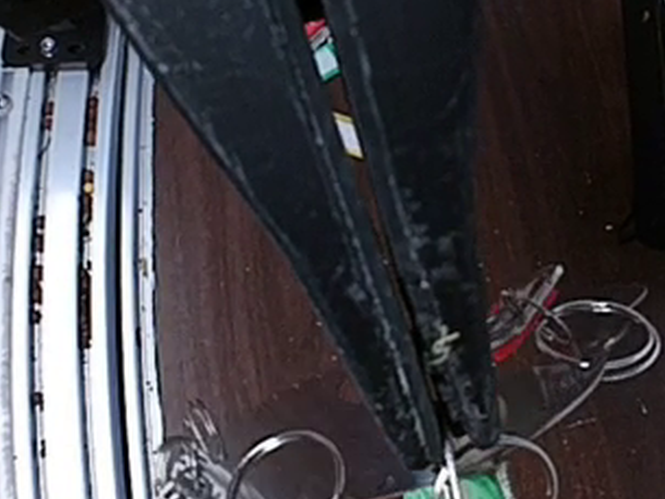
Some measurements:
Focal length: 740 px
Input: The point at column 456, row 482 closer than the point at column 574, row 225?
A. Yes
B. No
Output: A
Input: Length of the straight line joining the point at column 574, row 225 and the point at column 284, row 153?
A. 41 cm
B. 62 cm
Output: A
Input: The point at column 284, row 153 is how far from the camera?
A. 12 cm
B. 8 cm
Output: B
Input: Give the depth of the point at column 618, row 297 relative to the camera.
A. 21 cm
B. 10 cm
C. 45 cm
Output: C
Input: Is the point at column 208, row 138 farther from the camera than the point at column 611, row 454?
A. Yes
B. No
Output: B
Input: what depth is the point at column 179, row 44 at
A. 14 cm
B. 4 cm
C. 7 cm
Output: C
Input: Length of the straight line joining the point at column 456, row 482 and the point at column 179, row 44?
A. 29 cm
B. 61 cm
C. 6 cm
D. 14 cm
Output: C
